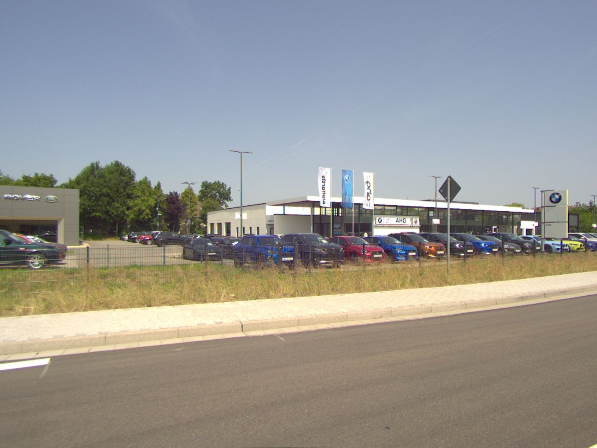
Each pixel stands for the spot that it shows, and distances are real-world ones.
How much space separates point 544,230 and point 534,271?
17.7 metres

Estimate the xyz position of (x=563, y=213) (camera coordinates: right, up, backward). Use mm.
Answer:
(18945, 733, -26783)

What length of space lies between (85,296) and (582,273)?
1523 cm

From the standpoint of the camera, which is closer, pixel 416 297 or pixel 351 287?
pixel 416 297

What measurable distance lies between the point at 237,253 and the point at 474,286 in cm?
1067

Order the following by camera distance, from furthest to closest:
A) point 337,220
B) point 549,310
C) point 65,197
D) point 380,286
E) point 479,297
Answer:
point 337,220
point 65,197
point 380,286
point 479,297
point 549,310

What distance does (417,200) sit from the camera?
5811 centimetres

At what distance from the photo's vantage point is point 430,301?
26.1 feet

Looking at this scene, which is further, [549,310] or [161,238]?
[161,238]

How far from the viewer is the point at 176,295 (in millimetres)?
7528

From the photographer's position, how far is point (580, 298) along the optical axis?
8.96 meters

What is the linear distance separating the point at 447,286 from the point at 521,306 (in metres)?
2.02

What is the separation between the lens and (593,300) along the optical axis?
8.77m

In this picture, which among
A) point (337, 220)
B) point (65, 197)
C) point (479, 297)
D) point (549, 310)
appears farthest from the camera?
point (337, 220)

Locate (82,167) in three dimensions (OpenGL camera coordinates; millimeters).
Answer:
(-46173, 11670, -77159)

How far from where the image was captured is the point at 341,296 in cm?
828

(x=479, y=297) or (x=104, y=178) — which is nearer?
(x=479, y=297)

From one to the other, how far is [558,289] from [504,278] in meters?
1.60

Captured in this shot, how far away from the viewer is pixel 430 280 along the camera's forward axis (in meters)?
10.3

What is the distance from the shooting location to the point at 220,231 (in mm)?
77383

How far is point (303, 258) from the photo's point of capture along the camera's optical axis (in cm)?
1078

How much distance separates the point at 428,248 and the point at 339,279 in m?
12.9

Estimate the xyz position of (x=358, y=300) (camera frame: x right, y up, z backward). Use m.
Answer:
(1.28, -1.56, -7.84)
